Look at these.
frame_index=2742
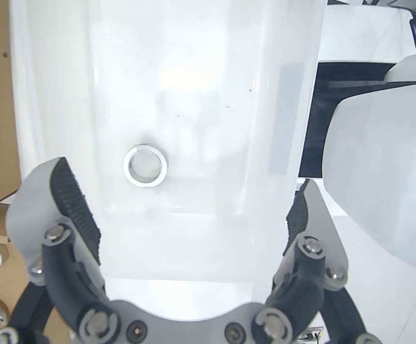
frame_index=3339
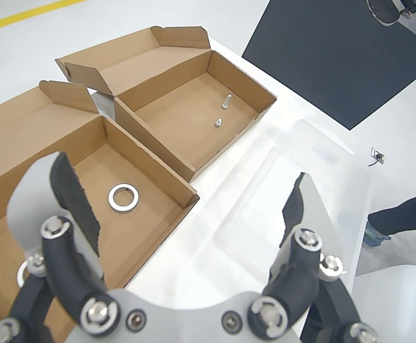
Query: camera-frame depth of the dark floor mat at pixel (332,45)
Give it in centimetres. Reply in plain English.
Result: Roughly 106.6 centimeters from the viewpoint.
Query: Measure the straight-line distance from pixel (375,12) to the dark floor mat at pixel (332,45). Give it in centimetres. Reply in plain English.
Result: About 87.2 centimeters, straight-line.
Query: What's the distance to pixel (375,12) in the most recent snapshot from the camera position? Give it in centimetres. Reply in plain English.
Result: Somewhere near 33.8 centimeters.
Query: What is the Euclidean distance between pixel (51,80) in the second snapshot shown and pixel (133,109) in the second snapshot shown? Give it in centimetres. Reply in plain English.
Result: The distance is about 125.9 centimeters.
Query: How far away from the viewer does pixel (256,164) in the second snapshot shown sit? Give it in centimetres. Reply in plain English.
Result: I'd estimate 52.5 centimeters.
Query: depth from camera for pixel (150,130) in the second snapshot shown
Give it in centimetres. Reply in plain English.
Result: Depth: 39.1 centimeters.
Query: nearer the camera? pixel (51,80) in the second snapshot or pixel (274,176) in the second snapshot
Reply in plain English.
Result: Pixel (274,176) in the second snapshot is nearer.
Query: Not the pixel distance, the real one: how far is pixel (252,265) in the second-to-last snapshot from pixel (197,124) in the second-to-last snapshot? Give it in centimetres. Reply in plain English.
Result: Estimated: 20.4 centimeters.
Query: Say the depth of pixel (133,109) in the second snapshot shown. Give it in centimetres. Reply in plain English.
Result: 47.9 centimeters or so.
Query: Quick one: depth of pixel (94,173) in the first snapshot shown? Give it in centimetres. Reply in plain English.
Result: It's 26.2 centimeters away.
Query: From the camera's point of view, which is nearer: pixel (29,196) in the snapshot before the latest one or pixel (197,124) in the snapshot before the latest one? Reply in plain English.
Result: Pretty sure it's pixel (29,196) in the snapshot before the latest one.
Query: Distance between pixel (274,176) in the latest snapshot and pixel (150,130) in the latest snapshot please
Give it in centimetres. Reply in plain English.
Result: approx 29.8 centimeters
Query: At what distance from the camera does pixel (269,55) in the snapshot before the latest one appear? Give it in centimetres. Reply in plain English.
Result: That's 23.7 centimeters.
